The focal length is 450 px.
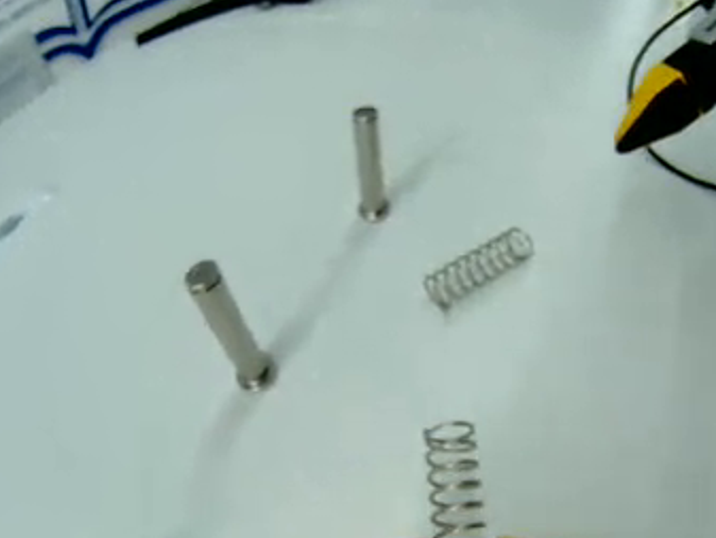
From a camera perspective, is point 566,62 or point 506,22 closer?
point 566,62

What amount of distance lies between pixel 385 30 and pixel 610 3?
556 mm

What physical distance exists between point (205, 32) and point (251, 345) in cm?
69.6

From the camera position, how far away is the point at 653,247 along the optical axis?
7.66 inches

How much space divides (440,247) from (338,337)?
0.218 ft

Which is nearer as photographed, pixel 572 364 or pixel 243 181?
pixel 572 364

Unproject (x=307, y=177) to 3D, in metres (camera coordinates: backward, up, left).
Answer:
(-0.268, 0.055, 0.032)

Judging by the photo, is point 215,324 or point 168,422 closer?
point 215,324

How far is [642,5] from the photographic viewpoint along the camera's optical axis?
725mm

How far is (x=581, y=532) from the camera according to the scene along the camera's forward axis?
0.363 feet

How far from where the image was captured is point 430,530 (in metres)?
0.12

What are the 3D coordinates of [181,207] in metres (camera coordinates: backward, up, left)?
(-0.268, 0.041, 0.112)

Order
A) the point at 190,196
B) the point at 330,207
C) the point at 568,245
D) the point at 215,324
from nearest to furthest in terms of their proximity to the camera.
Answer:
the point at 215,324
the point at 568,245
the point at 330,207
the point at 190,196

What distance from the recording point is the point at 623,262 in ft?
0.62

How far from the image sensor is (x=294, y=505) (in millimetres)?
134

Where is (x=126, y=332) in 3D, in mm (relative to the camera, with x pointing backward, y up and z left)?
(-201, -27, 116)

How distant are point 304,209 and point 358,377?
11.1cm

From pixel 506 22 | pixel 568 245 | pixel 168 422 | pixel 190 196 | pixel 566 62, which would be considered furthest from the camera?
pixel 506 22

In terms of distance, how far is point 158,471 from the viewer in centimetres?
14.8

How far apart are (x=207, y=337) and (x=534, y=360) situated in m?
0.14

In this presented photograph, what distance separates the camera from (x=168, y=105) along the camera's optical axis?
0.41 meters

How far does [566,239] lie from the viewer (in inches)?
8.05

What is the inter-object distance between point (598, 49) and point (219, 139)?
1.380ft
